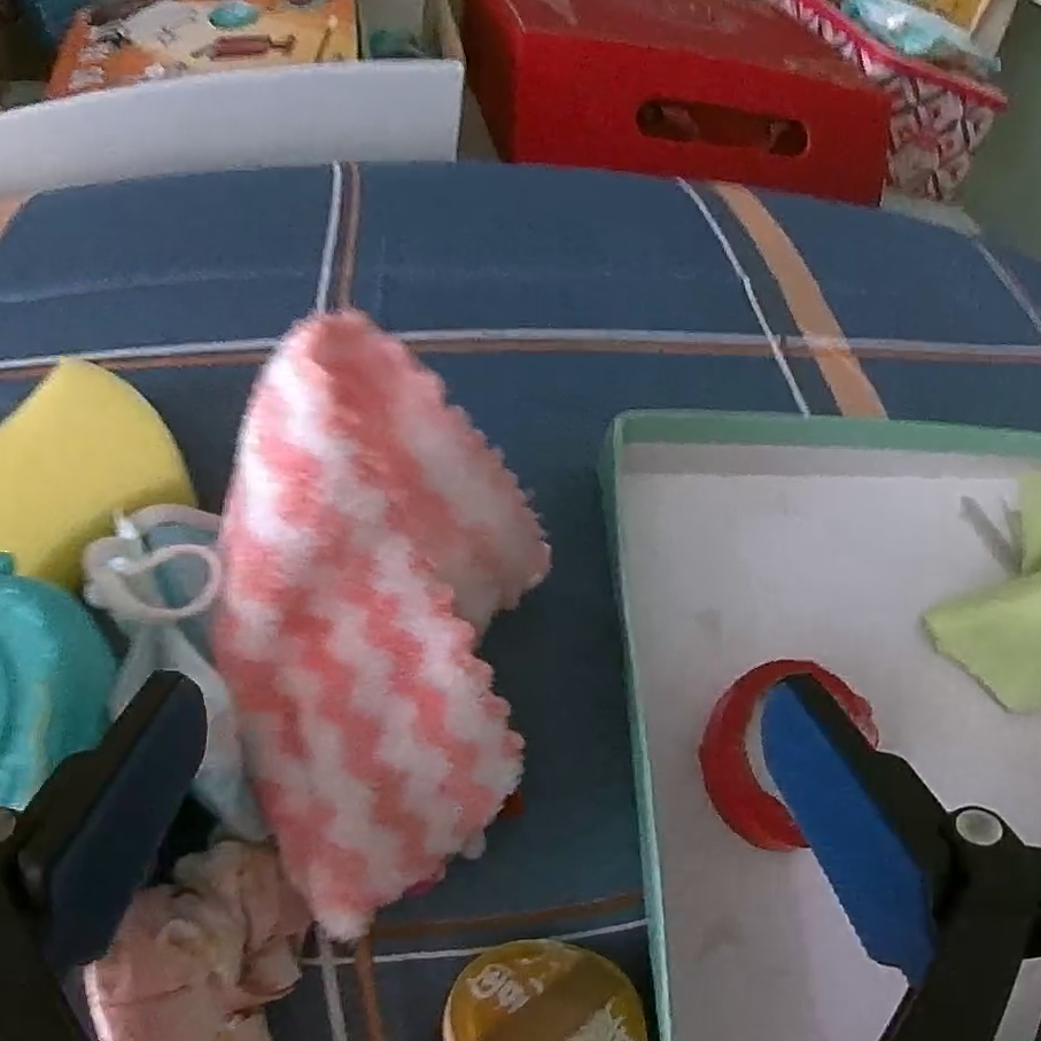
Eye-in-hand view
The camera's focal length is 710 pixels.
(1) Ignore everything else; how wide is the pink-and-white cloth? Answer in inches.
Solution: 2.3
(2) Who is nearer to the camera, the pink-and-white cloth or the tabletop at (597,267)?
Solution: pink-and-white cloth
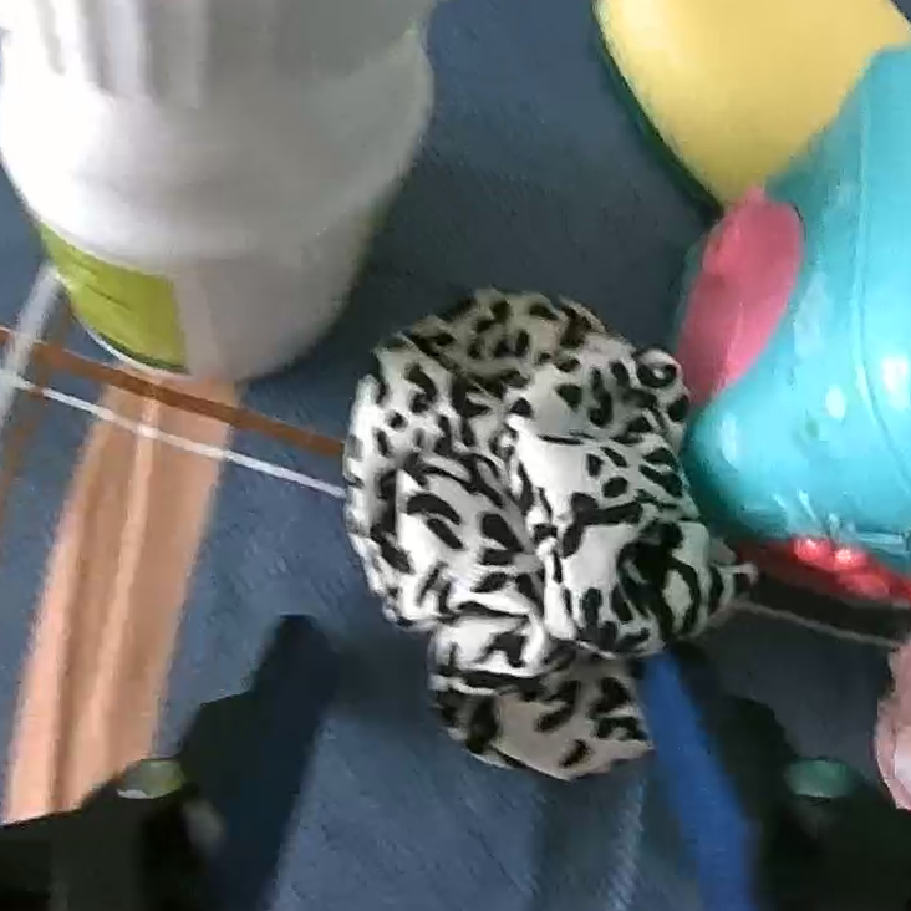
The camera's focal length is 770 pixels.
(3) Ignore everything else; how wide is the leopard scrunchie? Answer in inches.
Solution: 2.0
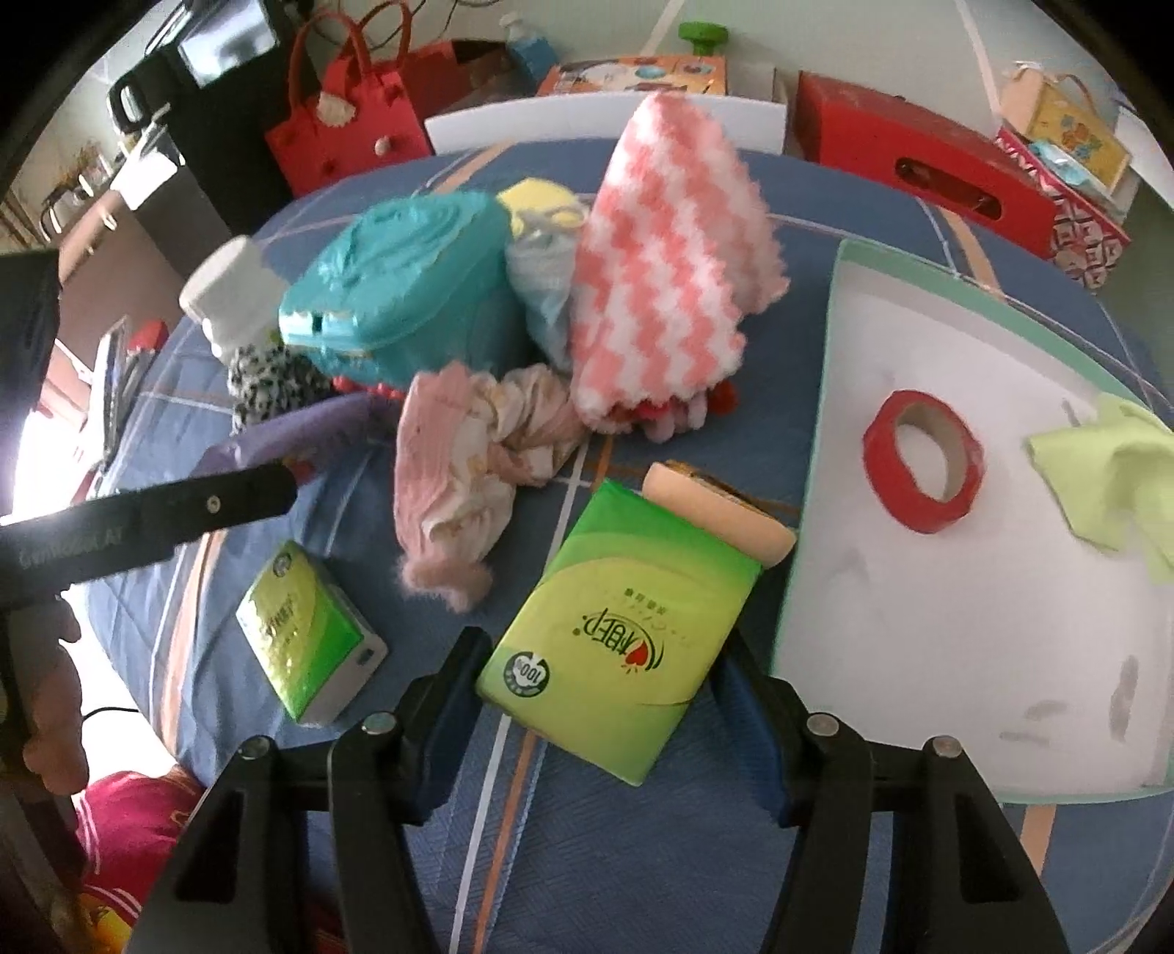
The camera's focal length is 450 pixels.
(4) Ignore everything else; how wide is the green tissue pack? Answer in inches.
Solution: 1.8
